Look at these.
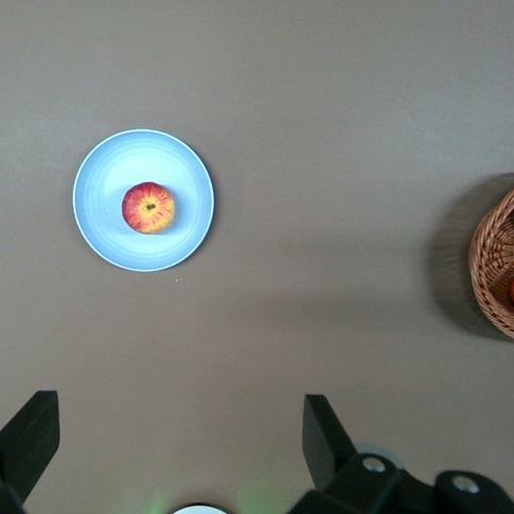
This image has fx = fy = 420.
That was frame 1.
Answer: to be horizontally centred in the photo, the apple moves right.
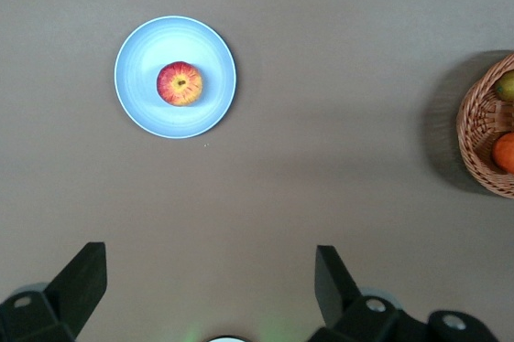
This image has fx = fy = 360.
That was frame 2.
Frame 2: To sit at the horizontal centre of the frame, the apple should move right.
